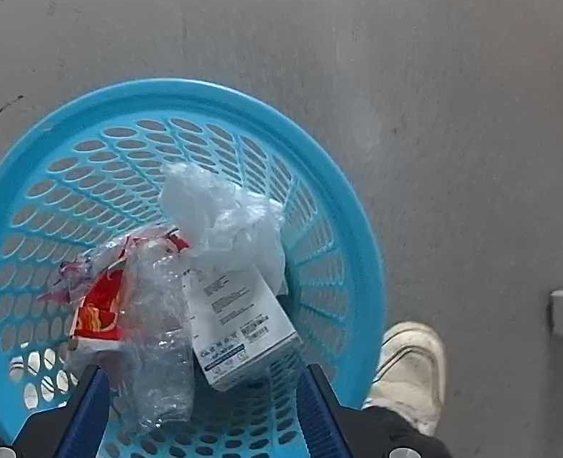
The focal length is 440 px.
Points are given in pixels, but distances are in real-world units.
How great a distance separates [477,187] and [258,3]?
35.2cm

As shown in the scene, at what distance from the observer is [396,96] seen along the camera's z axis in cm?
50.7

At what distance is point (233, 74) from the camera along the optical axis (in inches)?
20.25

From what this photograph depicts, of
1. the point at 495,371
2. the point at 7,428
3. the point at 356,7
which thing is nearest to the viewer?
the point at 7,428

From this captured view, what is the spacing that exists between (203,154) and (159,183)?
2.92 inches

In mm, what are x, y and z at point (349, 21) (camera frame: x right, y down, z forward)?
(95, -262, 519)

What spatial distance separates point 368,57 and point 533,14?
0.290m

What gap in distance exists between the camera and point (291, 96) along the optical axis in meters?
0.509

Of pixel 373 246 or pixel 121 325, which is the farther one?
pixel 121 325

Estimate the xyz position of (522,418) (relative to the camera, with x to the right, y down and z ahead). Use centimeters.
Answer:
(31.4, 22.3, 46.0)

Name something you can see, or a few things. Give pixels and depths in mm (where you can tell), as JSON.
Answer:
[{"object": "crumpled clear plastic bag", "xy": [220, 219]}, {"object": "round blue perforated plastic basket", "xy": [166, 309], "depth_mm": 325}]

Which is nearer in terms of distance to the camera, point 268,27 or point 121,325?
point 121,325

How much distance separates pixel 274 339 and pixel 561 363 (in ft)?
1.337

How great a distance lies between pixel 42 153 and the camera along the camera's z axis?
25.8 cm

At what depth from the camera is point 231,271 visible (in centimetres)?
35.1

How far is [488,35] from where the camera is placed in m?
0.515

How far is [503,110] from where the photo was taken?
1.650 feet

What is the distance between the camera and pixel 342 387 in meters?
0.237
